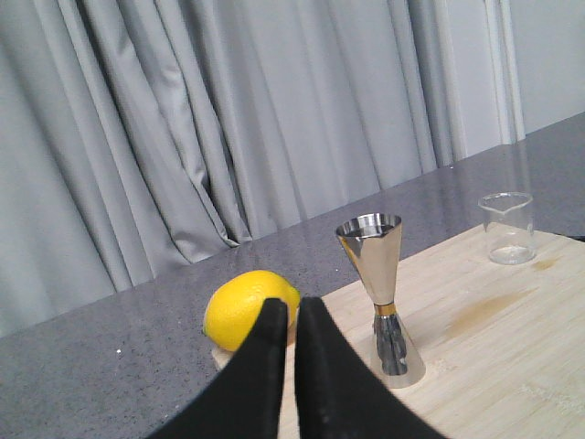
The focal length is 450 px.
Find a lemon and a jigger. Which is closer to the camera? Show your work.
Lemon: pixel (234, 305), depth ≈ 38.4 cm
Jigger: pixel (370, 238), depth ≈ 29.0 cm
Depths: 29.0 < 38.4
Closer: jigger
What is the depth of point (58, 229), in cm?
64.5
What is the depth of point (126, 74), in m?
0.652
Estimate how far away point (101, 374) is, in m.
0.466
